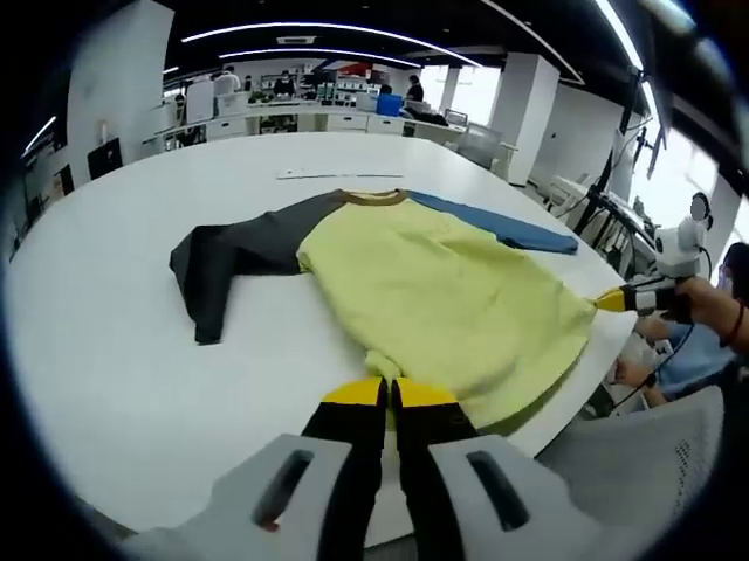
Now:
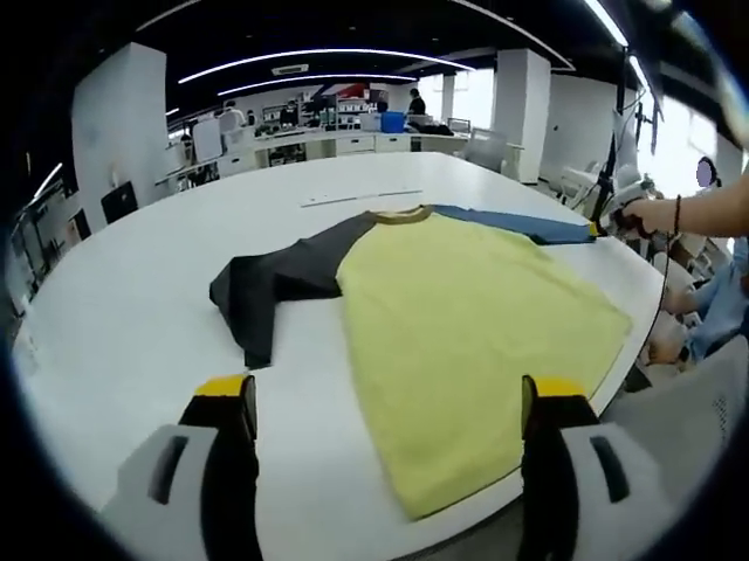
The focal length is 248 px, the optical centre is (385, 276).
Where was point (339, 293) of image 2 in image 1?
[299, 271]
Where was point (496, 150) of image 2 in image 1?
[489, 147]
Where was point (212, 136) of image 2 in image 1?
[205, 98]
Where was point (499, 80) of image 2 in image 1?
[504, 80]
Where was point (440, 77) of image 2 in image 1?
[445, 68]
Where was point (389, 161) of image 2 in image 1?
[376, 143]
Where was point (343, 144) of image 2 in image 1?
[335, 120]
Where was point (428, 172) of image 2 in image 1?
[415, 159]
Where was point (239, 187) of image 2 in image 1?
[221, 153]
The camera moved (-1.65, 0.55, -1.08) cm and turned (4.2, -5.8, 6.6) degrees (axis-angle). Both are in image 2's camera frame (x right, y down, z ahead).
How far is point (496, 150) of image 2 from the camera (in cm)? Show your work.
Match in image 1: (489, 147)
Lens distortion: too large to triangulate
Depth ≈ 236.7 cm
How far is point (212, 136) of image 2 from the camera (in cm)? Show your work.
Match in image 1: (205, 98)
Lens distortion: too large to triangulate
Depth ≈ 155.7 cm
